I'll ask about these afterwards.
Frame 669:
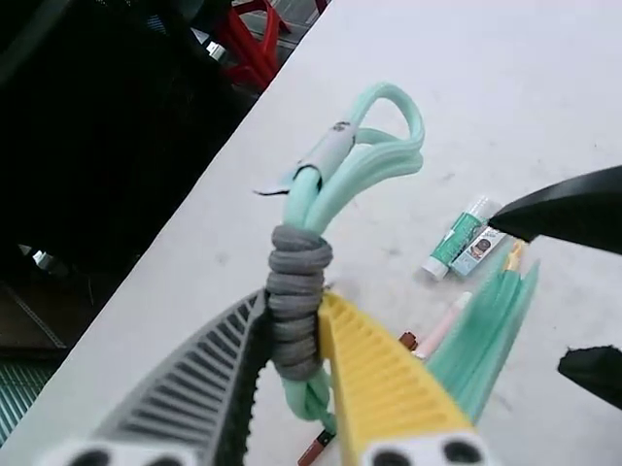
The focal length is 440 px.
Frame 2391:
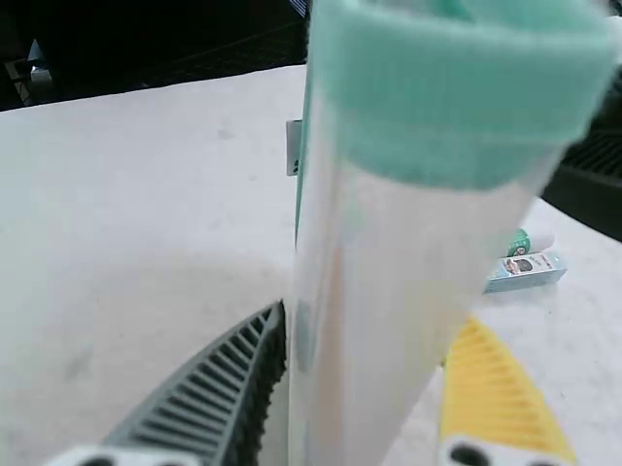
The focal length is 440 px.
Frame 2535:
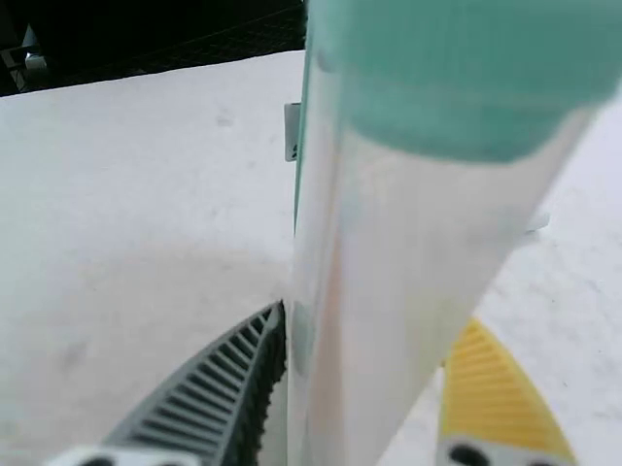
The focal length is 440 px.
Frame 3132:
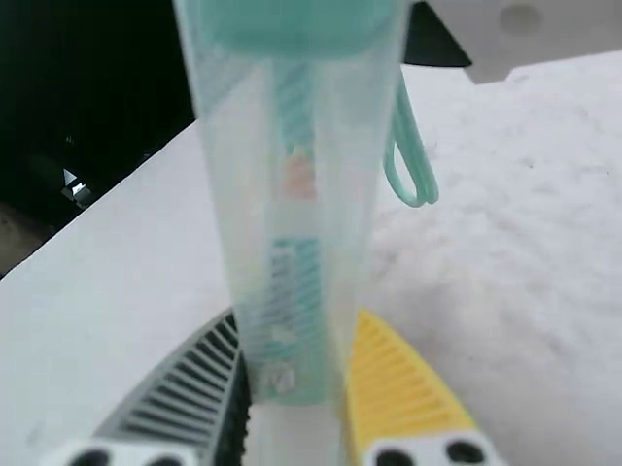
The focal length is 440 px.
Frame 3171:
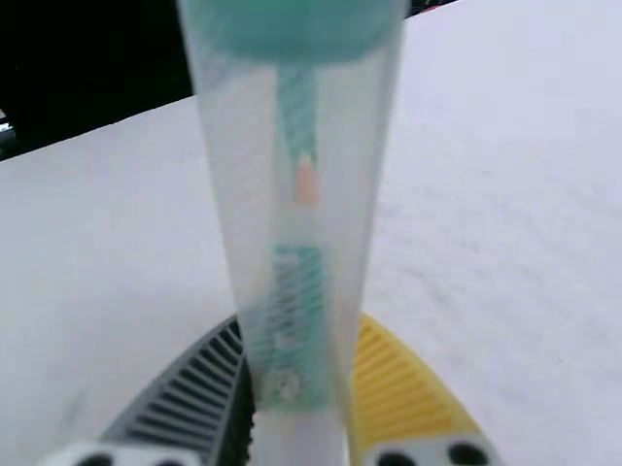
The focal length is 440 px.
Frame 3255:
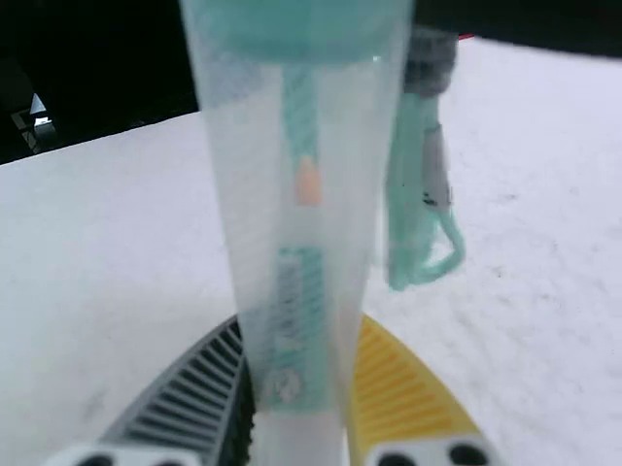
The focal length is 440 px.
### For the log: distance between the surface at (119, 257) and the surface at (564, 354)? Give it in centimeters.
Around 30.8 centimeters

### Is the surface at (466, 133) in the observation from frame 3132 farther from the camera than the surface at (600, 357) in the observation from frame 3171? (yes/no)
Yes

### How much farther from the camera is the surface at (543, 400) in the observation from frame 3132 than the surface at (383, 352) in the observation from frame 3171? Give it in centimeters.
6.8 centimeters

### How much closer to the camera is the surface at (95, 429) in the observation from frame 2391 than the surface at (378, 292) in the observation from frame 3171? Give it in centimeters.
6.1 centimeters

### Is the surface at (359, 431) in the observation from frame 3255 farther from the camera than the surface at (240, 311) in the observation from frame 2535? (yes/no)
No

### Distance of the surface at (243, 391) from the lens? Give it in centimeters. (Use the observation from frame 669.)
Around 9.3 centimeters

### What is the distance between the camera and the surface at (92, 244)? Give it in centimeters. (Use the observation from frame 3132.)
Around 44.3 centimeters

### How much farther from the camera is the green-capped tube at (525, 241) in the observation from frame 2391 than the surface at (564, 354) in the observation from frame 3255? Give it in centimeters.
4.3 centimeters

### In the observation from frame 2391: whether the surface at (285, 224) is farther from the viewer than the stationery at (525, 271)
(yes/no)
Yes

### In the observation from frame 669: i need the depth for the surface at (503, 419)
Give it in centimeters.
Around 32.2 centimeters

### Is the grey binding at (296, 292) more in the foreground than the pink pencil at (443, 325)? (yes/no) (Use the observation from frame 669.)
Yes

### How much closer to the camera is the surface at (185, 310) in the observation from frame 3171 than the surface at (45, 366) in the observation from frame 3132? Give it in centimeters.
7.1 centimeters

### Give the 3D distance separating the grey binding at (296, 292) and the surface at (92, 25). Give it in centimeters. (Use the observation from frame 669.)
Around 55.9 centimeters

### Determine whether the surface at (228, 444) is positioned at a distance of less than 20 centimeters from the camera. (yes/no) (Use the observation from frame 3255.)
Yes

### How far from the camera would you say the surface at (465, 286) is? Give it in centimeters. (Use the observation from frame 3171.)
Around 28.3 centimeters

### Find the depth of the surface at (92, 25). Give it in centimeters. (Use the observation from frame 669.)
Around 53.5 centimeters

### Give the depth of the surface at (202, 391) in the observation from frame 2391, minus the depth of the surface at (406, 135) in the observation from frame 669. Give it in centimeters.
-36.5 centimeters

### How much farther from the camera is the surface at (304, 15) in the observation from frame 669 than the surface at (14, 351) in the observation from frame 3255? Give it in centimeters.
141.6 centimeters

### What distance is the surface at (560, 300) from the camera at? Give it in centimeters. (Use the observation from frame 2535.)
Around 27.6 centimeters

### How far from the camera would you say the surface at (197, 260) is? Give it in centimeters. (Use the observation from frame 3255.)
Around 32.8 centimeters

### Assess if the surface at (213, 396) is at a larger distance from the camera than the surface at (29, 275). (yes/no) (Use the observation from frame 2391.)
No

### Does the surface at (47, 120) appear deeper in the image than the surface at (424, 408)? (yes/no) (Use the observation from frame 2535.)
Yes

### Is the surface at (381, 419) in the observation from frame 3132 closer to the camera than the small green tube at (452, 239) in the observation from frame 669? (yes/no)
Yes

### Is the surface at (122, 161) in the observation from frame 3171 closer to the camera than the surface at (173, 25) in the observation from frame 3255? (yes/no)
Yes

